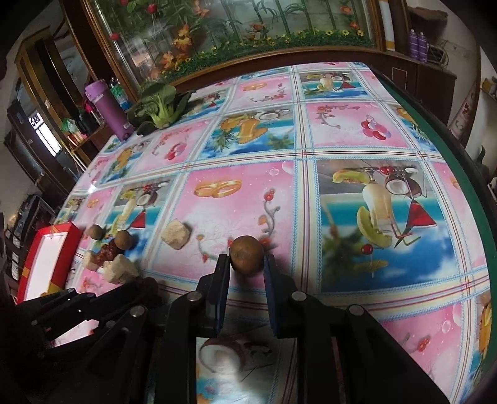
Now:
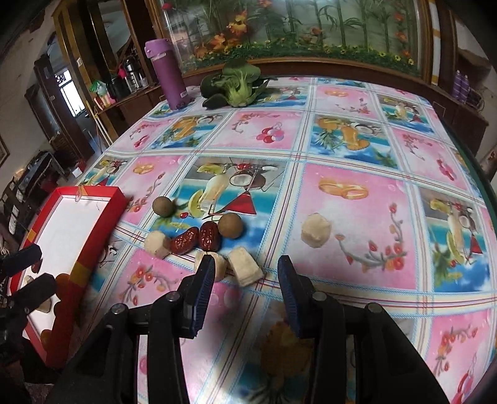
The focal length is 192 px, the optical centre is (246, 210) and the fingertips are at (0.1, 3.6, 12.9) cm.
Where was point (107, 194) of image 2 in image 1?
[66, 229]
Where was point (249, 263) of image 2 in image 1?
[118, 267]
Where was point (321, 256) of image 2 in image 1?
[180, 257]
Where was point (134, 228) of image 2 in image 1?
[84, 252]
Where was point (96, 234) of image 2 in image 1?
[61, 261]
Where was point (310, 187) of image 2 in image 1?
[187, 194]
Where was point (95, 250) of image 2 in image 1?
[63, 272]
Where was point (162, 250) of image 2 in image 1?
[91, 265]
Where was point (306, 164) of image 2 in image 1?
[191, 172]
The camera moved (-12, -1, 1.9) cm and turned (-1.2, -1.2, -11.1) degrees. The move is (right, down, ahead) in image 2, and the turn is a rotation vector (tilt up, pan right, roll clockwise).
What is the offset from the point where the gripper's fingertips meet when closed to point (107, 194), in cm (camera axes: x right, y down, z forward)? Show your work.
In image 1: (66, 229)
Lens distortion: too large to triangulate
Estimated depth ≈ 22.6 cm
Right of the camera ≈ -20.3 cm
Down from the camera ≈ -2.3 cm
From the fingertips = (right, down, depth) − fingertips = (-20.3, -2.3, 22.6) − (0.1, 3.6, 12.9) = (-20.4, -5.9, 9.7) cm
Between the fingers? no
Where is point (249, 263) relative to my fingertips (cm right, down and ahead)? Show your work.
In image 1: (118, 267)
Lens distortion: too large to triangulate
Estimated depth ≈ 12.5 cm
Right of the camera = (x − centre x) × depth / focal length = (249 − 246) × 12.5 / 192 = 0.2 cm
Down from the camera = (y − centre y) × depth / focal length = (263 − 210) × 12.5 / 192 = 3.5 cm
From the fingertips = (right, down, depth) − fingertips = (0.2, 3.5, 12.5) − (0.1, 3.6, 12.9) = (0.1, -0.1, -0.4) cm
Between the fingers? yes
